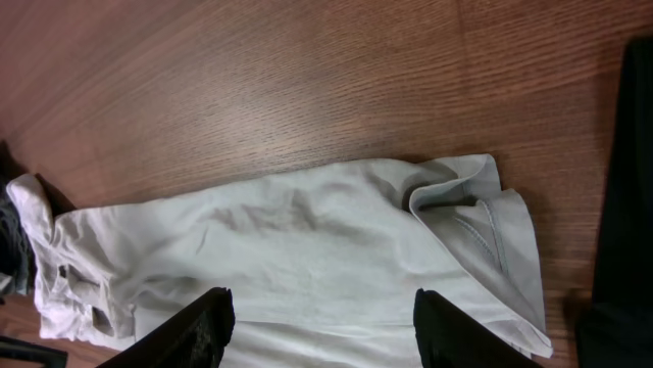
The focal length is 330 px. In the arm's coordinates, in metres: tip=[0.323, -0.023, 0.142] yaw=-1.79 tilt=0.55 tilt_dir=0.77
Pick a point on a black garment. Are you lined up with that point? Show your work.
Black garment: pixel (615, 326)
Spot straight below the gripper: (412, 218)
Gap right in the image ~ 0.106 m
Gap up in the image ~ -0.052 m
Image right, in the arm's axes = (cos(yaw), sin(yaw)) = (cos(-1.79), sin(-1.79)) = (-0.217, -0.976)
Image up, in the arm's axes = (-sin(yaw), cos(yaw)) = (0.976, -0.217)
Move = gap right * image right + gap up * image up = 0.106 * (-0.217, -0.976) + (-0.052) * (0.976, -0.217) = (-0.074, -0.092) m
Target = tip + move = (0.323, -0.023) + (-0.074, -0.092) = (0.249, -0.115) m
Distance to move = sqrt((-0.074)**2 + (-0.092)**2) = 0.118 m
Lined up (within 0.02 m)? 0.118 >= 0.02, so no
